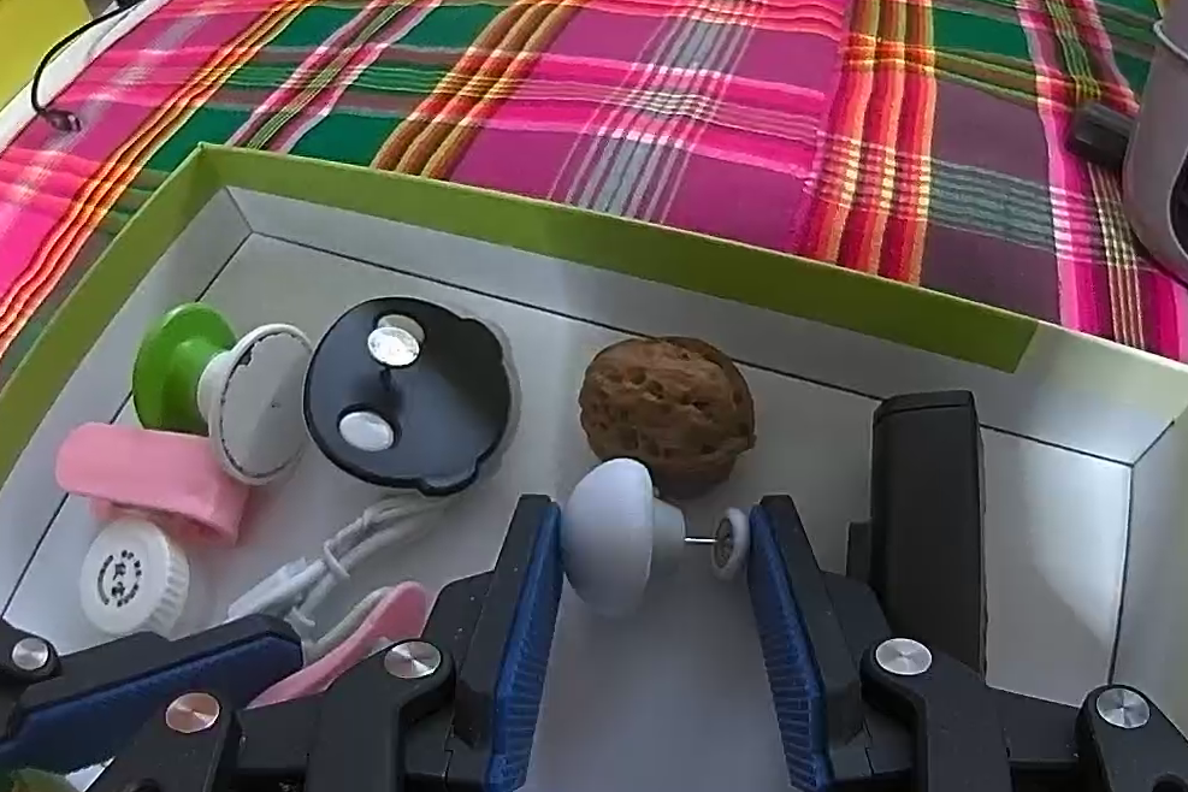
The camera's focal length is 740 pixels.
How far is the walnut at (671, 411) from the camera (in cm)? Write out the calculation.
True span ≈ 3.1 cm
Edge pixels: (590, 363), (744, 454)
Span in the image = √((744 − 590)² + (454 − 363)²) = 179 px
Depth = focal length × true span / span in the image = 740 × 3.1 / 179 = 12.8 cm
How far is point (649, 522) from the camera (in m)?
0.107
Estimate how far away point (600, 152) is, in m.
0.200
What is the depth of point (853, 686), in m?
0.072
